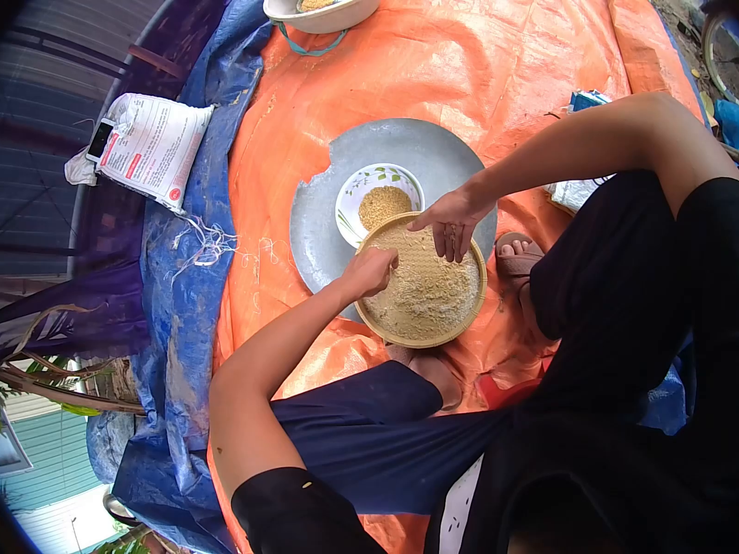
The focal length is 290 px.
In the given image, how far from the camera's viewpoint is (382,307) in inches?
23.42

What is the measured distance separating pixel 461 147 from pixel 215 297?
32.10 inches

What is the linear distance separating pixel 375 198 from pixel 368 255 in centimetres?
22.7

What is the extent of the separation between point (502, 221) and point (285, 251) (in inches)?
21.51

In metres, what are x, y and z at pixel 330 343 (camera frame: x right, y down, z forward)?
(-0.092, 0.158, 0.661)

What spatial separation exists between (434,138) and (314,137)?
12.92 inches

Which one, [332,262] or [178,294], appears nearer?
[332,262]

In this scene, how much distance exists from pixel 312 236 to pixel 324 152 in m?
0.23

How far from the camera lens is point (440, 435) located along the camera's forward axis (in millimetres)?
316

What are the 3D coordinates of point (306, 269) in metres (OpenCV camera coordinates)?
(-0.156, -0.018, 0.693)

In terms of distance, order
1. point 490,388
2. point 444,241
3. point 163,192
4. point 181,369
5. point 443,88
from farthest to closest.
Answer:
1. point 163,192
2. point 181,369
3. point 443,88
4. point 490,388
5. point 444,241

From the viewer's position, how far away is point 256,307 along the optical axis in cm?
83.0

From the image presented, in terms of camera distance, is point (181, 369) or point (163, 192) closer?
point (181, 369)

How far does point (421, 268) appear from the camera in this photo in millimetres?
566

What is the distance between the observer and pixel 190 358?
737 millimetres

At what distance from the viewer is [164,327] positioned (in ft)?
2.89

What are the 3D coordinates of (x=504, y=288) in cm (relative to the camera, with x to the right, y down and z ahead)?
(30.2, 2.7, 58.8)

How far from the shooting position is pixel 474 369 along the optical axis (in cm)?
60.2

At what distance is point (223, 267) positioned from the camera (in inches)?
32.37

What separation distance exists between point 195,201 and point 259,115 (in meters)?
0.40

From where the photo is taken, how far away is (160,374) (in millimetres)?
874

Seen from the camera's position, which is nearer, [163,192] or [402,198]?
[402,198]

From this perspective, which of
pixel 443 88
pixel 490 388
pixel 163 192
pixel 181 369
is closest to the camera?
pixel 490 388
